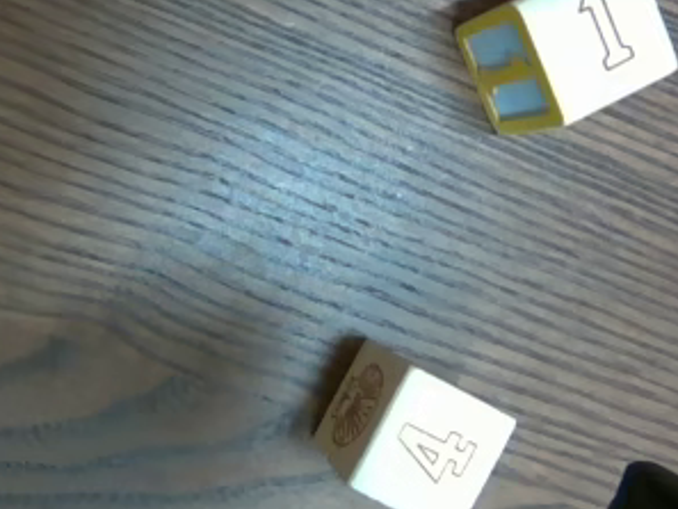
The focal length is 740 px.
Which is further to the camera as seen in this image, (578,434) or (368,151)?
(578,434)

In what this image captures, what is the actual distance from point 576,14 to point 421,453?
0.10 m

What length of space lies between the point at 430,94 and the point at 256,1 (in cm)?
5.0

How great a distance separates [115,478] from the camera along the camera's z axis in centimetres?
17.8

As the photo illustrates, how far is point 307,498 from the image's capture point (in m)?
0.19

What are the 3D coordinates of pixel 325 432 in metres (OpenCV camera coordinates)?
(-0.004, 0.045, 0.189)

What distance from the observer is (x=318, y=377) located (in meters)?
0.19

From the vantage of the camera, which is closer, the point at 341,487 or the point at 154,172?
the point at 154,172

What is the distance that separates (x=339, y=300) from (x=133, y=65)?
0.08 metres

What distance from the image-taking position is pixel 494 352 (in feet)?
0.68

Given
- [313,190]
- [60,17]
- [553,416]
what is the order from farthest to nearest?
[553,416] > [313,190] > [60,17]

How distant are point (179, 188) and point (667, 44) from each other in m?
0.12

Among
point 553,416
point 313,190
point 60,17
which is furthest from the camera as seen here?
point 553,416

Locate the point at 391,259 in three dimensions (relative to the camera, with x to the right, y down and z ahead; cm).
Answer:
(1.2, 0.1, 19.6)

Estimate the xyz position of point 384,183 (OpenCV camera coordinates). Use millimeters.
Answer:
(11, -18, 194)

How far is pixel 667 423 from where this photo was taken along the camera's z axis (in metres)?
0.23

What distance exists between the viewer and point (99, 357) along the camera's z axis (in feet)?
0.57

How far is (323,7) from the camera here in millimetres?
185

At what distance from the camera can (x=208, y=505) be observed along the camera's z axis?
186 mm

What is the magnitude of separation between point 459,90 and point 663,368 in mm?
97

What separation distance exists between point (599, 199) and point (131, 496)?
0.477ft

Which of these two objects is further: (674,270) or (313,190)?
(674,270)

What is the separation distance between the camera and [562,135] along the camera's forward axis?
208 millimetres
